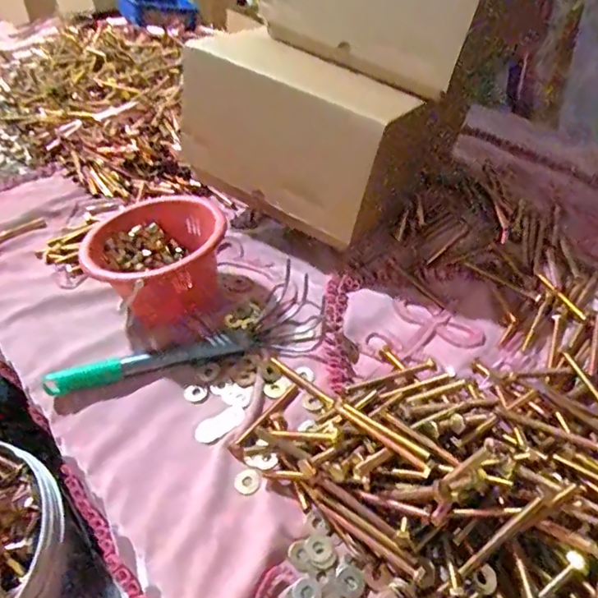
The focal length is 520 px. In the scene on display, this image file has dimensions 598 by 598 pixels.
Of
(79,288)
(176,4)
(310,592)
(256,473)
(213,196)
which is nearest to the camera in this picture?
(310,592)

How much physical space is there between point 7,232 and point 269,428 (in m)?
0.549

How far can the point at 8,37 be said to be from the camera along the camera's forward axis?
1441 mm

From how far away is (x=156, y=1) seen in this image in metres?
1.384

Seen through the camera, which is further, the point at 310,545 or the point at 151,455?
the point at 151,455

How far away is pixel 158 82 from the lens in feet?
3.784

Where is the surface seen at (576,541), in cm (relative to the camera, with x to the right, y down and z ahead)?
(21.6, 18.9, 40.6)

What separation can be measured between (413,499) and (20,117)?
1082mm

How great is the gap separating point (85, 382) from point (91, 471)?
0.112 metres

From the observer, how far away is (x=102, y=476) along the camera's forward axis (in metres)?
0.531

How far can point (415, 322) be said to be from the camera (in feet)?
2.204

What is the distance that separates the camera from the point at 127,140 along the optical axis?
0.943 metres

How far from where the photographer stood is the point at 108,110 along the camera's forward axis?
105.4 cm

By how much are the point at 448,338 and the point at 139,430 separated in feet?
1.254

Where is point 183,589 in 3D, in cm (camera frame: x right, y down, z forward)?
(-10.1, 25.4, 45.5)

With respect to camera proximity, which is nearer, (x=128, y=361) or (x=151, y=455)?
(x=151, y=455)

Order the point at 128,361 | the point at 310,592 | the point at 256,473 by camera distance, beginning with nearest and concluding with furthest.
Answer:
the point at 310,592 → the point at 256,473 → the point at 128,361

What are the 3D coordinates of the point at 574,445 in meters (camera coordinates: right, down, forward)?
(0.267, 0.142, 0.503)

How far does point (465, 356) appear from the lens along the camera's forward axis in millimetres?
628

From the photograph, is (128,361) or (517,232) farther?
(517,232)

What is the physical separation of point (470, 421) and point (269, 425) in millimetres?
207

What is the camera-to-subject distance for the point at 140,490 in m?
0.521

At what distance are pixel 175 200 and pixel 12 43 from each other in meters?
1.131
